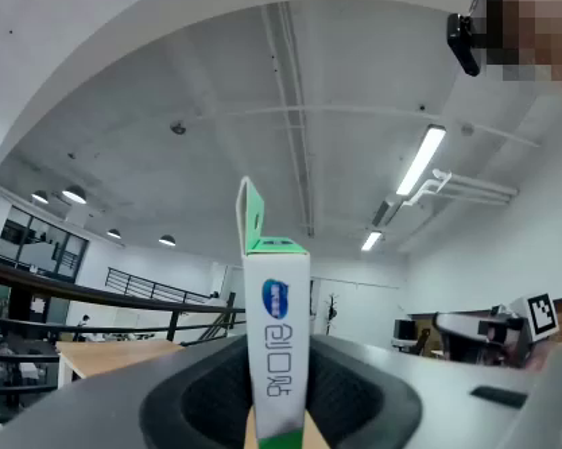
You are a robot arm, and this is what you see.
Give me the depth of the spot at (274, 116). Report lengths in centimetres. 264 cm
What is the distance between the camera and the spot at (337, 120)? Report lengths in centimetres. 247 cm
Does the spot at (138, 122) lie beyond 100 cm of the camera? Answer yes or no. yes
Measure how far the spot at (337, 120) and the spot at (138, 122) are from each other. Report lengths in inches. 127 in
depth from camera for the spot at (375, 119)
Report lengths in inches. 91 in
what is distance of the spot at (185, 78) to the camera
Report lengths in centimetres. 218 cm
